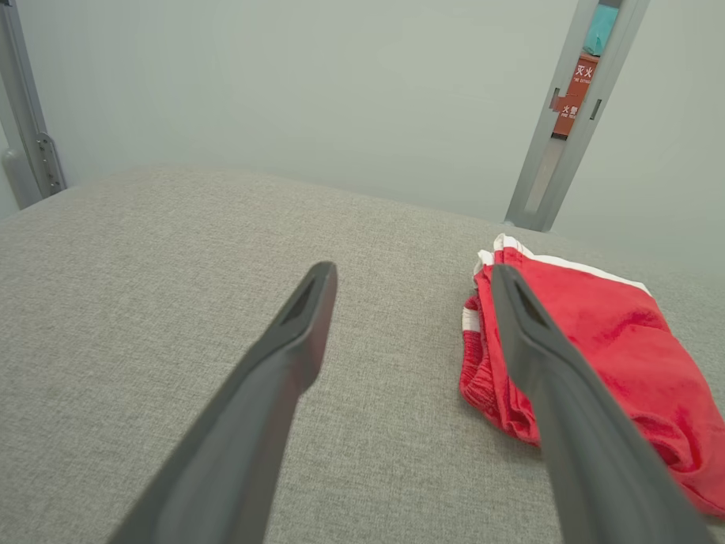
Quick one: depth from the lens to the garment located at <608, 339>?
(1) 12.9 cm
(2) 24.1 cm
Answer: 2
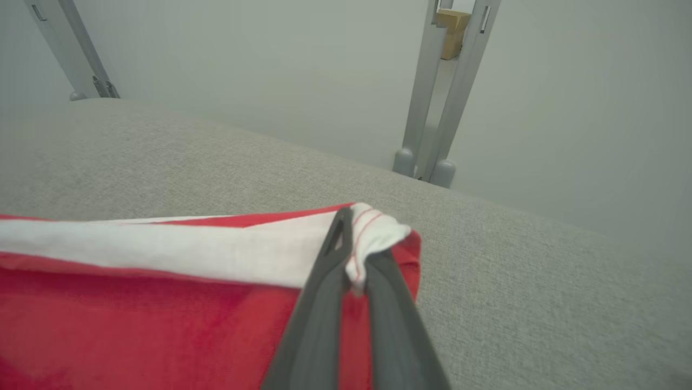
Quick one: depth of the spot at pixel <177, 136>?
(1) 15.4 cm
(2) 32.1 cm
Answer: 2
